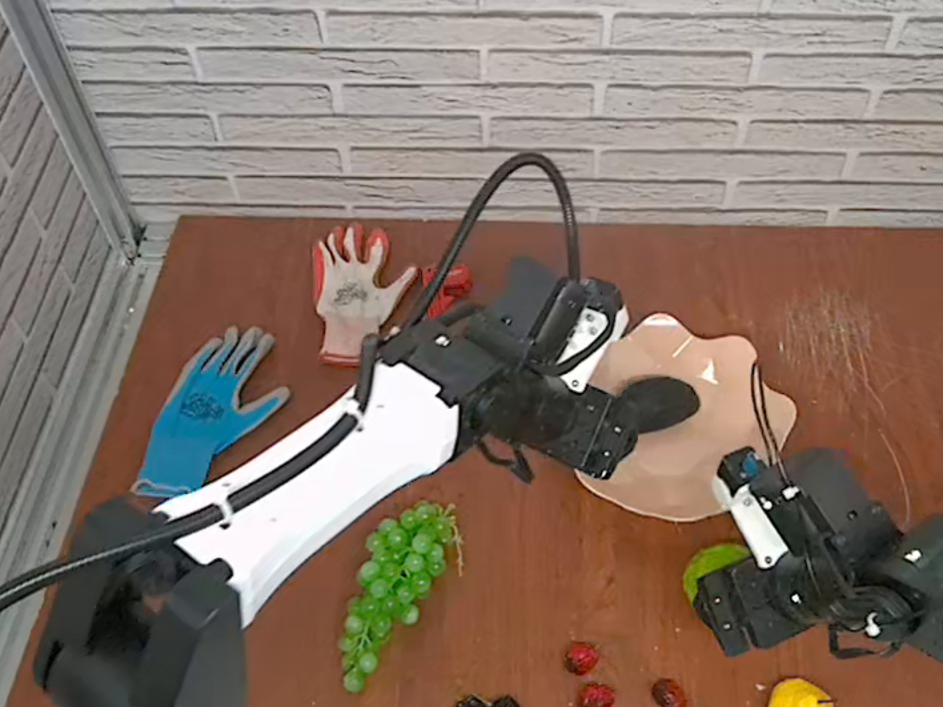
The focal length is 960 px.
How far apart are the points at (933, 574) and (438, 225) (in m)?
0.83
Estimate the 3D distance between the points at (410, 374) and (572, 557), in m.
0.43
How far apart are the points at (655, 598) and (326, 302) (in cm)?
51.7
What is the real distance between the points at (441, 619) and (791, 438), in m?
0.39
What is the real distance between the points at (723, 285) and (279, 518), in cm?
80.5
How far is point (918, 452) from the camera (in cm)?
105.2
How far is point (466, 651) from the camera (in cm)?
89.6
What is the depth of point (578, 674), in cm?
87.6
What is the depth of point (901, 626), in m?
0.59
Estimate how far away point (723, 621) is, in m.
0.76
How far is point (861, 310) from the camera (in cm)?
118.0
